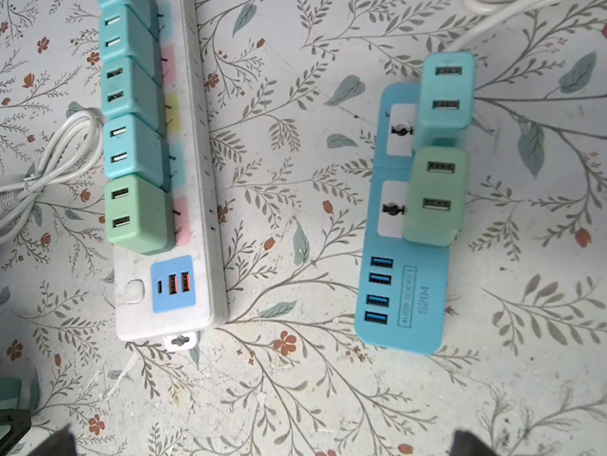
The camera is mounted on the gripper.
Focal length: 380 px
Which side should I shove the green plug adapter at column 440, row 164 from, left or right, so it slides out of the frame across the closer side edge?
Answer: left
Sweeping your gaze from the left side of the picture, which of the white power strip at column 141, row 323 or the blue power strip at column 403, row 269 would you notice earlier?
Answer: the white power strip
To approach the white power strip at column 141, row 323 from its side facing away from the gripper, should you come in from the left or right, in the camera's view?
Answer: left
For someone being photographed and looking back at this camera, is the blue power strip at column 403, row 269 on their right or left?
Answer: left
